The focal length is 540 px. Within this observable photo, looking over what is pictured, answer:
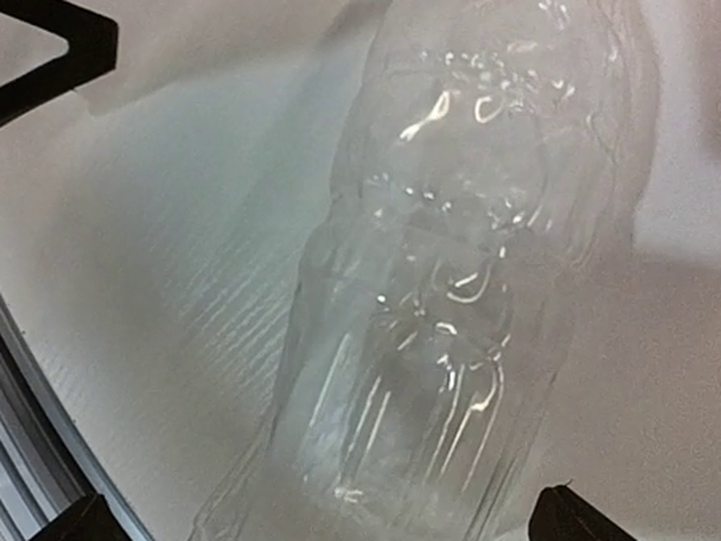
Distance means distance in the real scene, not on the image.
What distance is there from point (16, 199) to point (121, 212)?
0.232ft

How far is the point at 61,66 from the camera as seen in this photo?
0.129m

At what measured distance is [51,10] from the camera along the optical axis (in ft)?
0.401

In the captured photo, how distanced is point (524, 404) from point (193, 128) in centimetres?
13.9

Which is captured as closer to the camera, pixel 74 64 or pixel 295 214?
pixel 74 64

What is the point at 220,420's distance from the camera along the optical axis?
0.172 meters

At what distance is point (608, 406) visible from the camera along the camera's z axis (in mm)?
134

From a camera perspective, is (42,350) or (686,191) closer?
(686,191)

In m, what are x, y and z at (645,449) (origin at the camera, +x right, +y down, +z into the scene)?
(0.079, 0.049, 0.130)

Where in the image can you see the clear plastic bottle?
[459, 268]

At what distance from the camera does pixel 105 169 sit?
0.626 ft

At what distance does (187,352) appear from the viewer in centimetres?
17.7

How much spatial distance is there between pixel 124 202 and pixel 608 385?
17.2cm

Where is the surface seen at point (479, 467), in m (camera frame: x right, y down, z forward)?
(0.033, 0.054, 0.142)

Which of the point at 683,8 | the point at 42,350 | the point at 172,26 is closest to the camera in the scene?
the point at 683,8

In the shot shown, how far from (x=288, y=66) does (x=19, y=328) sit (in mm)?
164

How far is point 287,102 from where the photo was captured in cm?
16.6

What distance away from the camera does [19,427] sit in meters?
0.208
